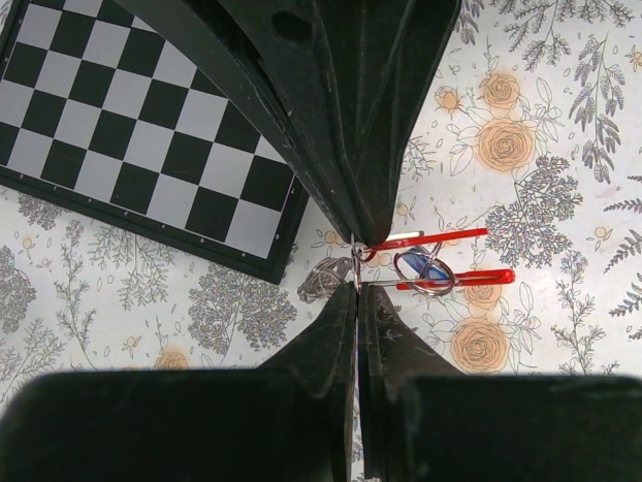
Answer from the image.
forward distance from the gripper tips along the gripper's axis to the chessboard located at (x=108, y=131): 21.4 cm.
fingertip-to-chessboard lateral offset: Left: 21.1 cm.
